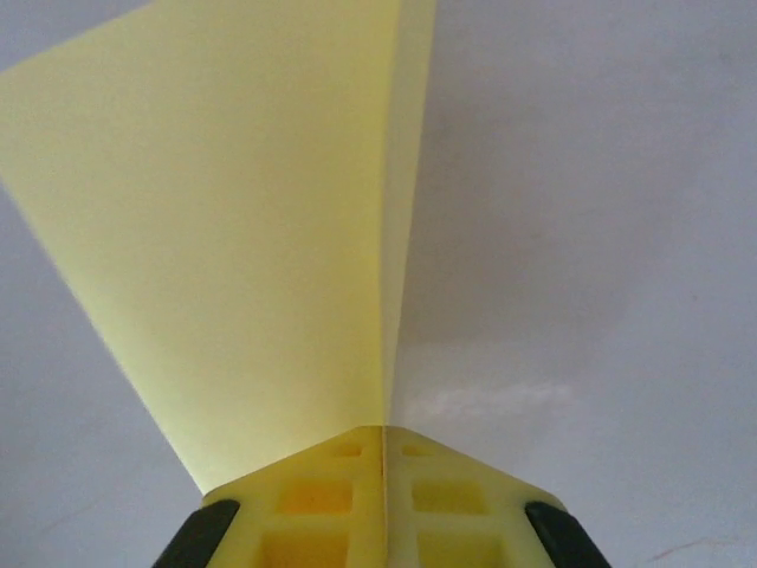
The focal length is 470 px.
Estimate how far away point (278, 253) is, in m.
0.113
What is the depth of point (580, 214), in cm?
10.3
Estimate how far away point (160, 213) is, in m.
0.113
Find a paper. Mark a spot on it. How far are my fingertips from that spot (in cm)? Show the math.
Where the fingertips would meet: pixel (382, 450), depth ~ 9.4 cm
Paper: pixel (208, 159), depth ~ 10.8 cm
Forward = object depth - fingertip depth = 10.8 - 9.4 = 1.4 cm
Right of the fingertips ~ -4.0 cm
Down from the fingertips ~ -6.3 cm
Straight-line distance = sqrt(forward**2 + right**2 + down**2) = sqrt(1.4**2 + (-4.0)**2 + (-6.3)**2) = 7.6 cm
